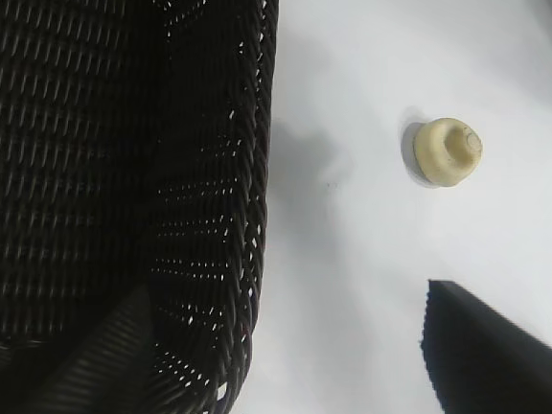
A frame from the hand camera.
<question>From the camera's point of view, which is nearer: the surface at <117, 259> or the surface at <449, 311>?</question>
<answer>When the surface at <117, 259> and the surface at <449, 311> are compared by distance to the camera, the closer is the surface at <449, 311>.</answer>
<question>Between the surface at <151, 287> and the surface at <309, 325>, which is at greater depth?</question>
<answer>As for the surface at <151, 287> and the surface at <309, 325>, the farther away is the surface at <309, 325>.</answer>
<question>I want to know how far the surface at <104, 278> is from the camera.</question>
<answer>From the look of it, the surface at <104, 278> is 32.0 cm from the camera.</answer>
<question>The surface at <421, 70> vs the surface at <99, 242>: is the first one farther from the camera? Reply YES or NO.</question>
<answer>YES.</answer>
<question>Please give distance of the surface at <449, 311> from the surface at <117, 259>.</question>
<answer>In the real scene, the surface at <449, 311> and the surface at <117, 259> are separated by 25.8 cm, point to point.</answer>
